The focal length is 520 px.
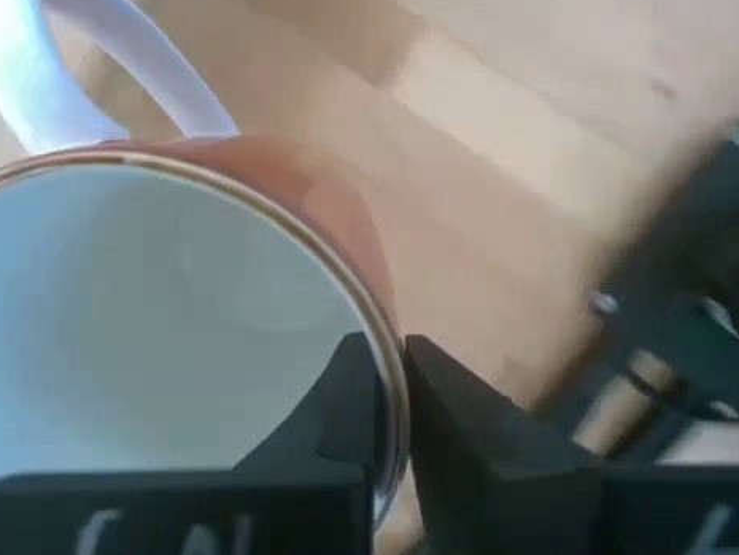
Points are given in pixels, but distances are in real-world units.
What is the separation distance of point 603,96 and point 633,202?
0.058 m

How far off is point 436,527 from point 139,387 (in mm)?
88

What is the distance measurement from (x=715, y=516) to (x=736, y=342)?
289 millimetres

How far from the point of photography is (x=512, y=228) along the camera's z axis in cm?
29.2

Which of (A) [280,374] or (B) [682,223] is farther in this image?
(B) [682,223]

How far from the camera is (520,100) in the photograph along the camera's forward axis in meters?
0.279

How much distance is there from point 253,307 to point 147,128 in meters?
0.231

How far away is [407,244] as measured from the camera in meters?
0.306

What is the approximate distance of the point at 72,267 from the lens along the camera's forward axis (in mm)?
119

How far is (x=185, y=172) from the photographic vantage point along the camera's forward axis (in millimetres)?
86

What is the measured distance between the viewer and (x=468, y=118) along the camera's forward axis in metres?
0.286

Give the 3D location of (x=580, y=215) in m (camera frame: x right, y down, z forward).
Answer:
(0.114, -0.034, 0.283)

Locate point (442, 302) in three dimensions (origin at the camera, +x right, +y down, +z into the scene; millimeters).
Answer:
(43, 15, 309)

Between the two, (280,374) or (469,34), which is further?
(469,34)

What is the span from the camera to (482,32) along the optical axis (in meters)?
0.277

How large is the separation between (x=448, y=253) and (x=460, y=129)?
2.74 inches

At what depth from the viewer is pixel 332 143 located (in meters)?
0.305

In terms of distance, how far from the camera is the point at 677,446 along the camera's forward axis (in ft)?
0.963

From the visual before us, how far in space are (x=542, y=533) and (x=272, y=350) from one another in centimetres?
10.4

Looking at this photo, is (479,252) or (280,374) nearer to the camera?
(280,374)

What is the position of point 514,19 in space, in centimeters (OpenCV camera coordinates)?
(7.6, -13.5, 27.2)
